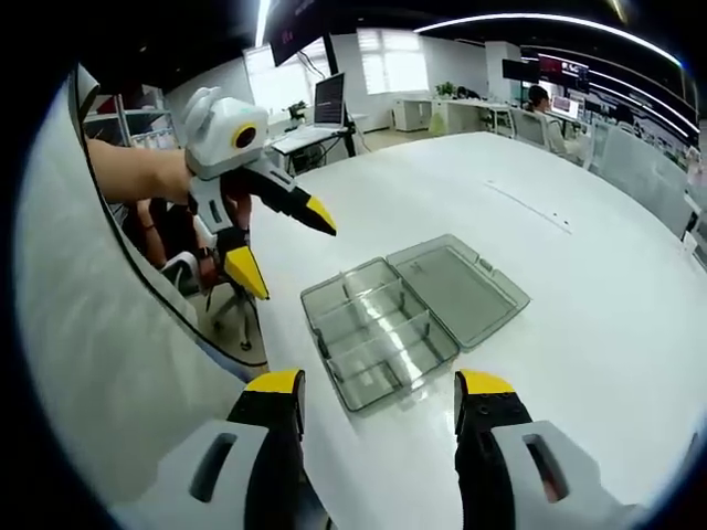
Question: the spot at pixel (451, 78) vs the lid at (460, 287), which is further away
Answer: The spot at pixel (451, 78).

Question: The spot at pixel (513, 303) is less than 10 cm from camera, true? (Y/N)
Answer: N.

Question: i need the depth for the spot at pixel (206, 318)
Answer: Roughly 133.2 cm.

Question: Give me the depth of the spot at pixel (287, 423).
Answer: Roughly 6.2 cm.

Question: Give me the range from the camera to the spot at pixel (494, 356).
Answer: Roughly 22.4 cm.

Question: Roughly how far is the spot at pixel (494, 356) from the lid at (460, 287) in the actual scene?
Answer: Roughly 10.1 cm.

